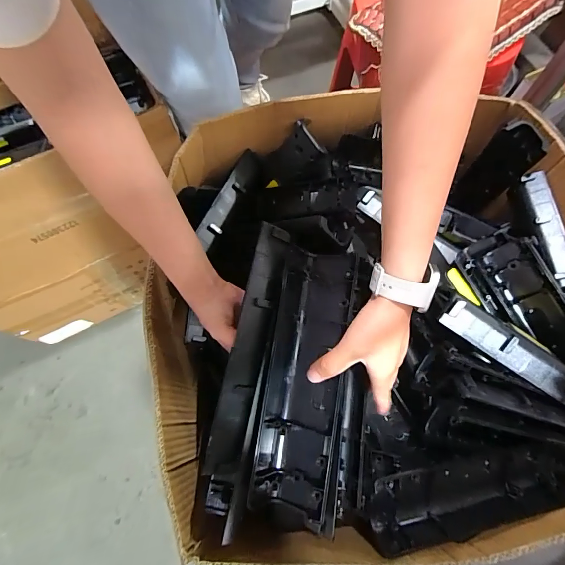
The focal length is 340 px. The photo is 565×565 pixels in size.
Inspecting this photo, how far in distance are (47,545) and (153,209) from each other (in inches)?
33.44

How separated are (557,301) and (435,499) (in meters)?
0.271

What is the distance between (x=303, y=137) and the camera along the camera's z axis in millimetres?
540

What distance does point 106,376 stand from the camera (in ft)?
2.920

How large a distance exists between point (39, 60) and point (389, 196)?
28.4 cm

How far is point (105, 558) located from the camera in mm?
737

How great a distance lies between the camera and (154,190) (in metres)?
0.347

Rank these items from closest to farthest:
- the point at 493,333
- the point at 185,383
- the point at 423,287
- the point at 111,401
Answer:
1. the point at 423,287
2. the point at 493,333
3. the point at 185,383
4. the point at 111,401

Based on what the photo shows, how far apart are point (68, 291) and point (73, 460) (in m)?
0.416

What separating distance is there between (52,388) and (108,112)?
82.6cm

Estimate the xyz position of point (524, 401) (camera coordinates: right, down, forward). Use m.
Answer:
(0.259, 0.127, 0.358)

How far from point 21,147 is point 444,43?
3.187 feet

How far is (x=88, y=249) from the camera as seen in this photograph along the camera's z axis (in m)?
0.664

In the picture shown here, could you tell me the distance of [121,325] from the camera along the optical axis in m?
0.932

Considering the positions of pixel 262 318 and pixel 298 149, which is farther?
pixel 298 149

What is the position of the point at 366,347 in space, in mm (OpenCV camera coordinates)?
(75, 59, 306)

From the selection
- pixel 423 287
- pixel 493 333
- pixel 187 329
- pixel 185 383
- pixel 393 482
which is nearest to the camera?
pixel 423 287

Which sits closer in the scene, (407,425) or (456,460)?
(456,460)

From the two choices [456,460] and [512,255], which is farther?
[512,255]

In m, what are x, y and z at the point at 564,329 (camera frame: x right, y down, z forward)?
(0.356, 0.060, 0.424)

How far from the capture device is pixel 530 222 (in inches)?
20.51

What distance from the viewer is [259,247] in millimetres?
344

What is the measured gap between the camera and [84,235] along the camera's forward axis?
2.087 ft
